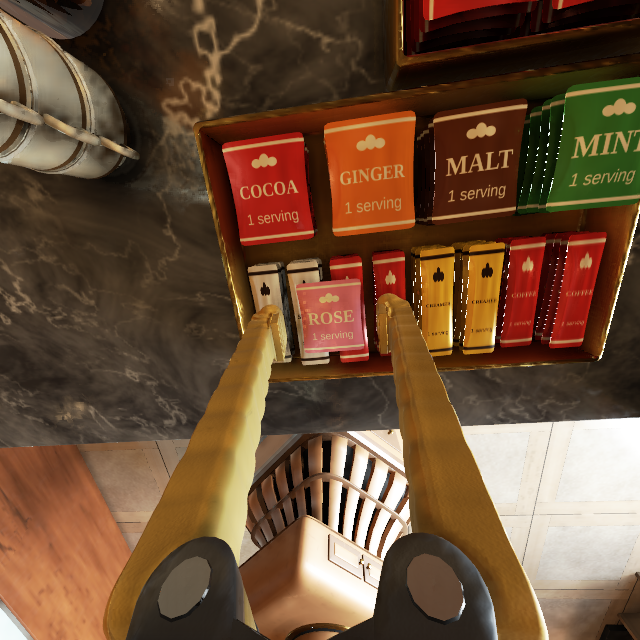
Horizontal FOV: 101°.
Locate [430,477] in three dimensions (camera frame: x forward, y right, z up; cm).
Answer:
(6.9, 2.9, -4.1)

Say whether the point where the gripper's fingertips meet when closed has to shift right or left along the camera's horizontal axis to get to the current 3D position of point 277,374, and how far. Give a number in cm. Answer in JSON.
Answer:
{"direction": "left", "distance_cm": 5.5}

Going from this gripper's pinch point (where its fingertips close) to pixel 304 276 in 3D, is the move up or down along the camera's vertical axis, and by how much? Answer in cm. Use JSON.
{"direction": "up", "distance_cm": 4.3}

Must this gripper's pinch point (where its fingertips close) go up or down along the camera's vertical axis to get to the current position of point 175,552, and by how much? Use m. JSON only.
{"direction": "down", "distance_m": 0.046}

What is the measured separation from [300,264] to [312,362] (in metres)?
0.101

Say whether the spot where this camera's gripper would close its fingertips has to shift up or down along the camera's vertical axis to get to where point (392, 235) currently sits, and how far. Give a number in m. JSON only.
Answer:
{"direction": "up", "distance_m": 0.088}

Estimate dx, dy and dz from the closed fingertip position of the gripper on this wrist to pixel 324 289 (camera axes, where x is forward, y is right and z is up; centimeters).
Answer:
(0.5, -0.5, 3.0)

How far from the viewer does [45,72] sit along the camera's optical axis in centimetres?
17.2

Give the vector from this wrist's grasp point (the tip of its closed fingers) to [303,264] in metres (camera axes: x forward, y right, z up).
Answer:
(0.008, -0.024, 0.053)

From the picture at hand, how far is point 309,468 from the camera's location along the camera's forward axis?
2.627 ft

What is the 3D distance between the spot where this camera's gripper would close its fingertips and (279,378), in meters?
0.092

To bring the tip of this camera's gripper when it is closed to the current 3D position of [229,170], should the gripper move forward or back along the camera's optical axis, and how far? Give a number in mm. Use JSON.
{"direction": "back", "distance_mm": 22}

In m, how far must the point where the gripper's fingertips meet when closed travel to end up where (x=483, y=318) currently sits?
0.144

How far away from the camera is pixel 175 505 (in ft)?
0.227

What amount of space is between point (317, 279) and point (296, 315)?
0.134ft

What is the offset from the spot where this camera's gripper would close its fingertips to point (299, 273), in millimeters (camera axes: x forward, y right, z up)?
(10, -28, 45)

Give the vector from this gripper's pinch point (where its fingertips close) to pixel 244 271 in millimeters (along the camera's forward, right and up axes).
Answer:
(47, -90, 54)

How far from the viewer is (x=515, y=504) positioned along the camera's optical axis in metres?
1.380

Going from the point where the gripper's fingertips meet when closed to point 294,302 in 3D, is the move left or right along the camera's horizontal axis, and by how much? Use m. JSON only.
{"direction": "left", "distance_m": 0.033}
